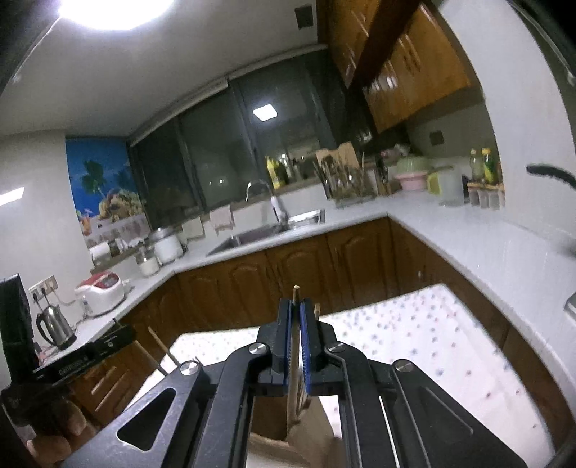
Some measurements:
how far between the surface at (140, 340) and the white cloth at (432, 324)
Roughly is fine. Use a full sentence.

In the real scene, the surface at (140, 340) and the white cloth at (432, 324) are separated by 4 ft, point to point.

how far between the surface at (421, 152) and the surface at (181, 185)
Roughly is fine. Use a full sentence.

In the real scene, the surface at (421, 152) and the surface at (181, 185) are separated by 7 ft, point to point.

how far between the surface at (270, 79) and the surface at (415, 134)
Roughly is fine. Use a full sentence.

In the real scene, the surface at (270, 79) and the surface at (415, 134) are separated by 4 ft, point to point.

how far between the surface at (432, 155) and the surface at (329, 143)
Roughly is fine. Use a full sentence.

In the real scene, the surface at (432, 155) and the surface at (329, 143) are separated by 3 ft, point to point.

Of the two, the white cloth at (432, 324) and the surface at (329, 143), which one is farther back? Use a full sentence.

Of the two, the white cloth at (432, 324) and the surface at (329, 143), the farther is the surface at (329, 143).

How far is the surface at (181, 185) from where the picture was taken? Roughly is fine. Use a full sentence.

The distance from the camera to the surface at (181, 185) comes out to 6 ft.

